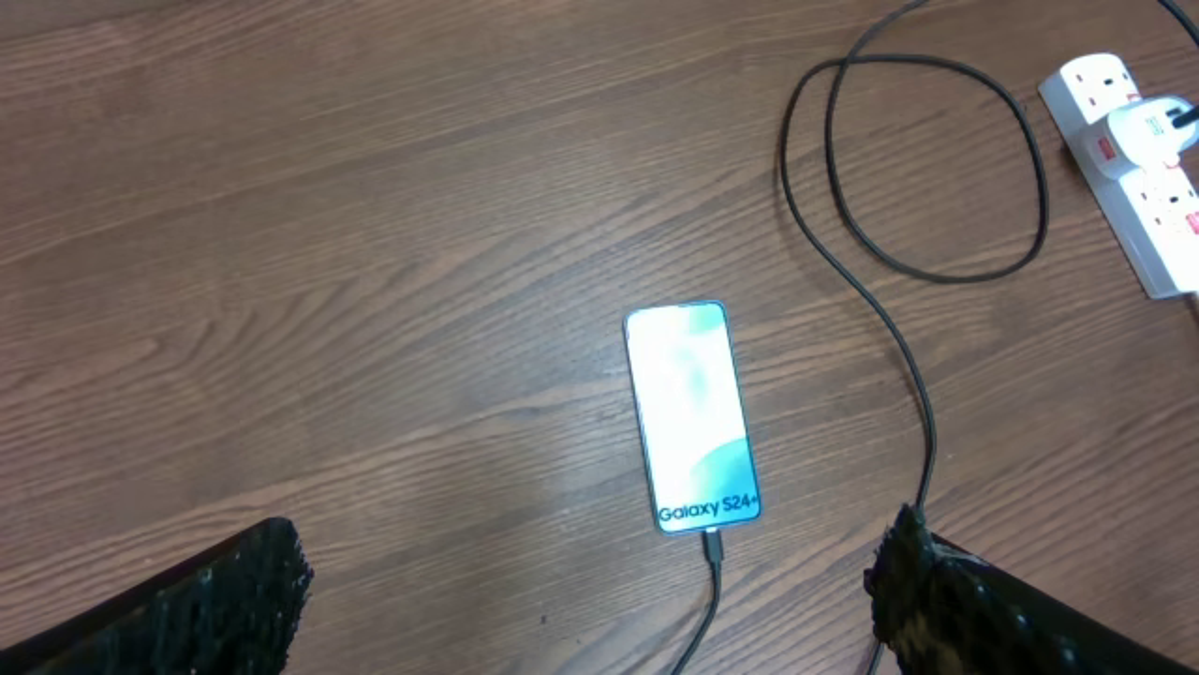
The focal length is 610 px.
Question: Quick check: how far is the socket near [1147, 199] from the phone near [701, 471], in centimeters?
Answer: It's about 41.9 cm.

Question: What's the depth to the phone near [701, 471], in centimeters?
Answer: It's 42.7 cm away.

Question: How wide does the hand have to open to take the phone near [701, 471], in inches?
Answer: Close to 2.9 in.

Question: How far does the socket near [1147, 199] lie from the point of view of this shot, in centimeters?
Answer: About 47.7 cm.

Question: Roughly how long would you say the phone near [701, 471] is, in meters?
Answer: I'd put the phone near [701, 471] at 0.158 m.

